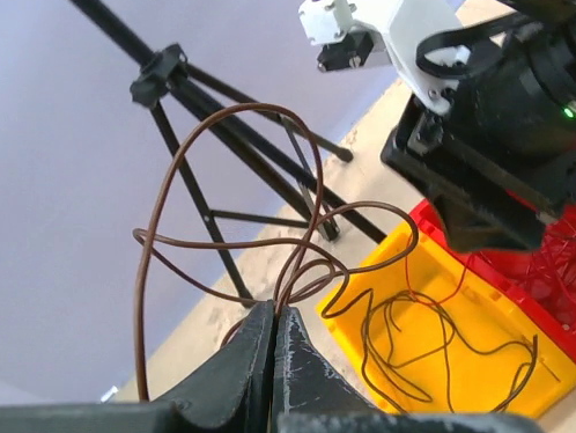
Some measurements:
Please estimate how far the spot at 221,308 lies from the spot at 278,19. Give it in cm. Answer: 42.5
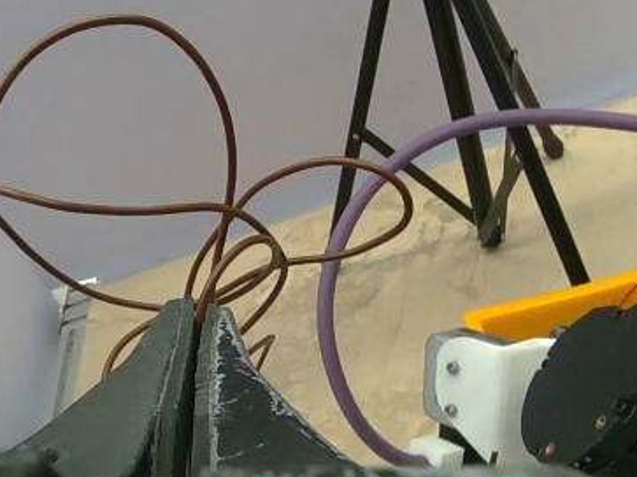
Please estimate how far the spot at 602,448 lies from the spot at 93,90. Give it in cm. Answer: 61.6
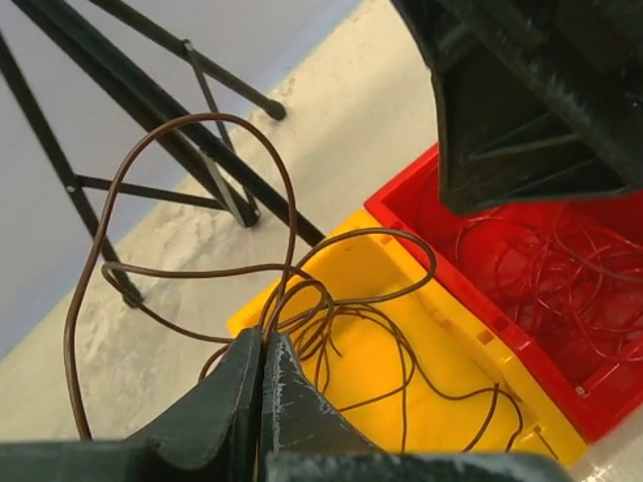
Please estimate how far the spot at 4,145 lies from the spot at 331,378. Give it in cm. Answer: 41.6
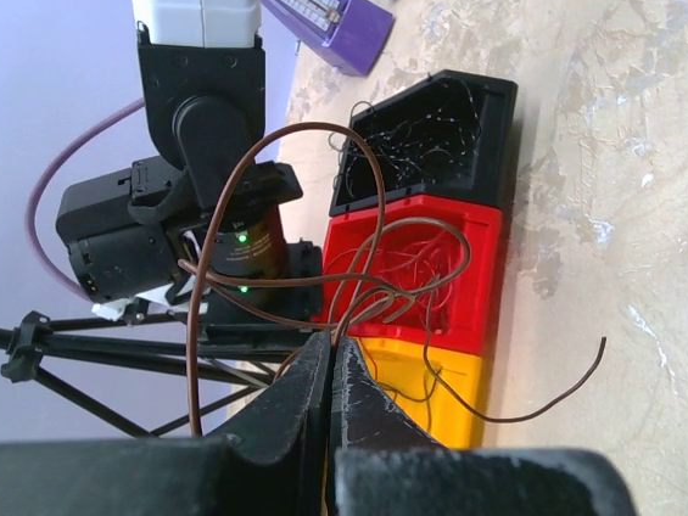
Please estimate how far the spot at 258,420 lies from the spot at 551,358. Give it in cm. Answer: 32.0
